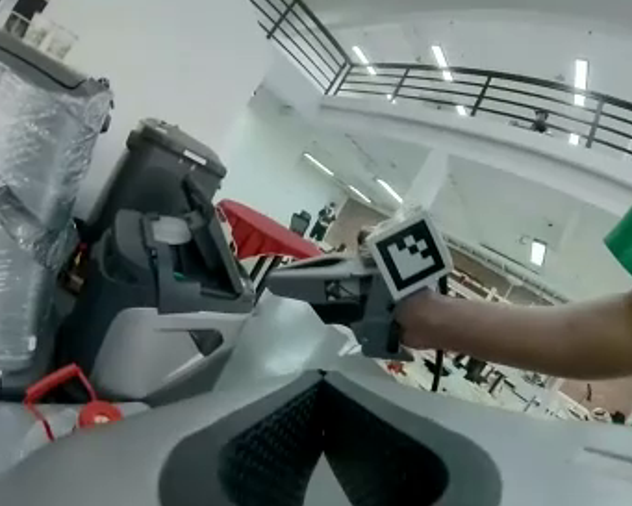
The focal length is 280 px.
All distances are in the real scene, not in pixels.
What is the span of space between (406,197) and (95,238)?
2839mm

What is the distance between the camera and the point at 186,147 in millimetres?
1309

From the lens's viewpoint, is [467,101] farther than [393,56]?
No

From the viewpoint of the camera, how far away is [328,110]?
13.745 feet

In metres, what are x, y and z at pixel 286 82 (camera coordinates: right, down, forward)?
(-0.449, -2.535, 3.761)

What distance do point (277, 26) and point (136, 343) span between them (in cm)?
434.6

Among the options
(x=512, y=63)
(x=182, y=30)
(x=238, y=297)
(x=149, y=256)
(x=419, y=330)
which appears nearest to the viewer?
(x=419, y=330)

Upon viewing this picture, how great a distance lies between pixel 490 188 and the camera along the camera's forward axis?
355.2cm

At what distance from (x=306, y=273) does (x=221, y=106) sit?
2269 mm

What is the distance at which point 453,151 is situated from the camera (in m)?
2.751

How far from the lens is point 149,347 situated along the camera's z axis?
0.805 m

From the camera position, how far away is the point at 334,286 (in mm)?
292

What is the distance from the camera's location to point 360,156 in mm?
5734

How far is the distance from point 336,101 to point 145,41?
3.122 meters

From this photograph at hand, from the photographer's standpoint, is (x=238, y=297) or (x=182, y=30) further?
(x=182, y=30)

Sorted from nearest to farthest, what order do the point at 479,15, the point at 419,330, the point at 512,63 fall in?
the point at 419,330, the point at 479,15, the point at 512,63

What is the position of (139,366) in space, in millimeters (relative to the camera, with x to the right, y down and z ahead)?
(-579, 376, 810)

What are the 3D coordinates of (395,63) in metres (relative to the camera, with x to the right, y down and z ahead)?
(1.226, -2.921, 3.731)

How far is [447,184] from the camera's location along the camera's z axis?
443.6 centimetres

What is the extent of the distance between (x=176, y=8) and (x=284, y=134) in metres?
4.123

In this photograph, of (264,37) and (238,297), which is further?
(264,37)

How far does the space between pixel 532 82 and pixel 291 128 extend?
439.4 centimetres

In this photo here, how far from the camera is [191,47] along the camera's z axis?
1685 millimetres
